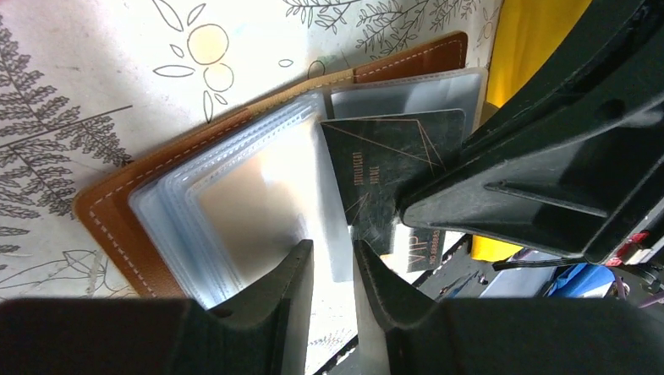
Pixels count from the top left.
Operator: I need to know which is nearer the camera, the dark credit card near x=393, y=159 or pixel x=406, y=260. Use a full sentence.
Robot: Of the two, the dark credit card near x=393, y=159 and pixel x=406, y=260, the one nearest the camera is the dark credit card near x=393, y=159.
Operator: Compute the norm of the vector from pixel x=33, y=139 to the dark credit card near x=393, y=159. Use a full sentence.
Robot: As the crow flies, pixel x=33, y=139 to the dark credit card near x=393, y=159 is 10.9 centimeters.
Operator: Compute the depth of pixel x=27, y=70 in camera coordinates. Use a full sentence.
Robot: From the lens, pixel x=27, y=70 is about 8.2 centimeters away.
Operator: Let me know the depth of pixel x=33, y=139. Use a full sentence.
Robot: Pixel x=33, y=139 is at a depth of 8.7 centimeters.
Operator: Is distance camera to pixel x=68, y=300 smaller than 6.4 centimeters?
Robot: Yes.
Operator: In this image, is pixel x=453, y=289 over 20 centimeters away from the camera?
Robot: Yes.
